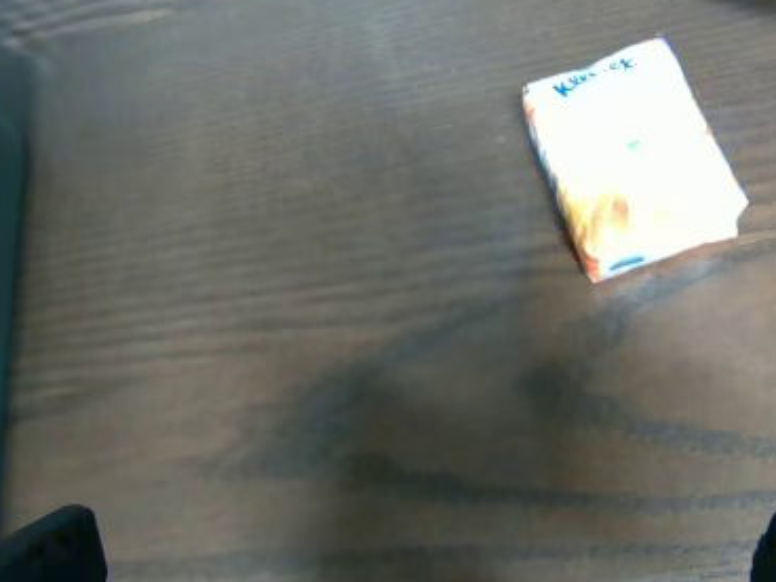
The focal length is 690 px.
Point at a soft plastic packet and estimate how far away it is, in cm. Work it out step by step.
Position in the image: (654, 201)
Endpoints: (598, 64), (673, 254)
Apparent size = √((673 − 598)² + (254 − 64)²) = 204 px
Actual size ≈ 7.2 cm
Depth = focal length × actual size ÷ apparent size = 690 × 7.2 ÷ 204 = 24.4 cm
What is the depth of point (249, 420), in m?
0.244
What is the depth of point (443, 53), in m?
0.288
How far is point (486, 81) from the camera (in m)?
0.279
